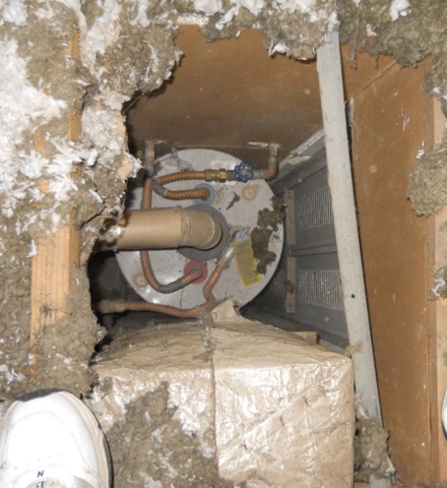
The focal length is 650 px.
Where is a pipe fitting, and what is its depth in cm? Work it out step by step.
Pixel: (165, 230)
Edge pixels: (108, 232), (220, 228)
Size in the image = sqrt((220 - 108)**2 + (232 - 228)**2) = 112 px
Real size ~ 29.3 cm
Depth = focal length * real size / size in the image = 650 * 29.3 / 112 = 170.0 cm
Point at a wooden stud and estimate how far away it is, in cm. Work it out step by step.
Pixel: (54, 248)
Edge pixels: (33, 346), (75, 28)
Size in the image = sqrt((75 - 33)**2 + (346 - 28)**2) = 321 px
Real size ~ 59.7 cm
Depth = focal length * real size / size in the image = 650 * 59.7 / 321 = 120.9 cm
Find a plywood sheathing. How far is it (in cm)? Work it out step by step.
Pixel: (396, 262)
Edge pixels: (384, 70), (411, 482)
Size in the image = sqrt((411 - 384)**2 + (482 - 70)**2) = 413 px
Real size ~ 90.7 cm
Depth = focal length * real size / size in the image = 650 * 90.7 / 413 = 142.7 cm
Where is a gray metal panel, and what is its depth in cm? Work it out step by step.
Pixel: (308, 255)
Edge pixels: (304, 160), (312, 328)
Size in the image = sqrt((312 - 304)**2 + (328 - 160)**2) = 168 px
Real size ~ 49.7 cm
Depth = focal length * real size / size in the image = 650 * 49.7 / 168 = 192.3 cm
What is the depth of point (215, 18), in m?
1.355
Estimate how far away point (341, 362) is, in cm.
127.4
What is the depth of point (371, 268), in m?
1.527
